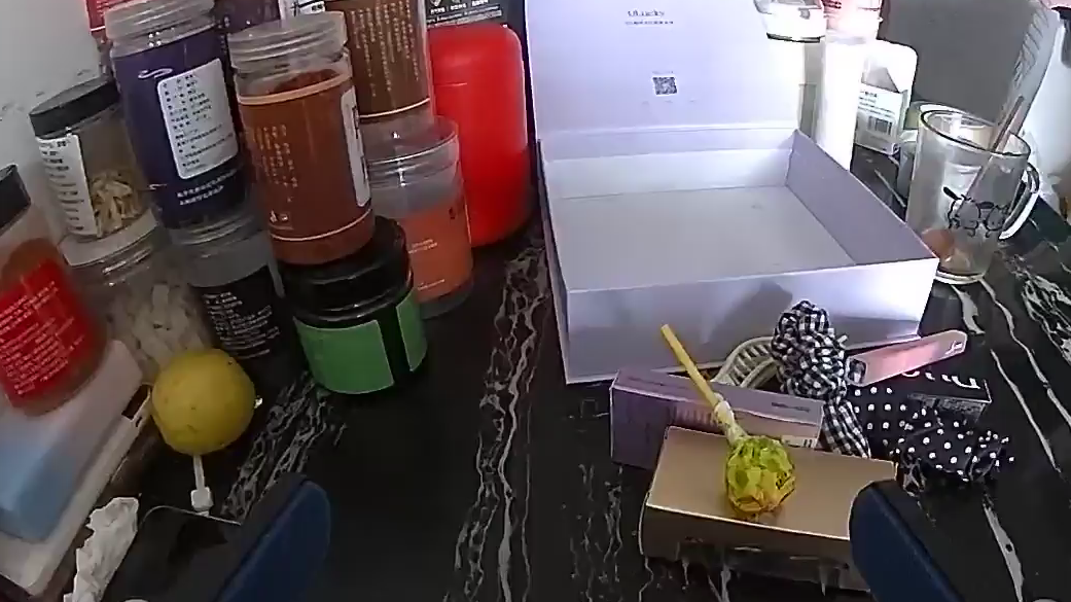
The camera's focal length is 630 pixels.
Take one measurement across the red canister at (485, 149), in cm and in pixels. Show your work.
Actual size ≈ 16.1 cm
Edges: (472, 24), (496, 243)
Size in pixels = √((496 - 472)² + (243 - 24)²) = 220 px
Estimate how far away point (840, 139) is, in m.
0.554
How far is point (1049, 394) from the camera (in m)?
0.309
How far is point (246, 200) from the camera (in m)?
0.294
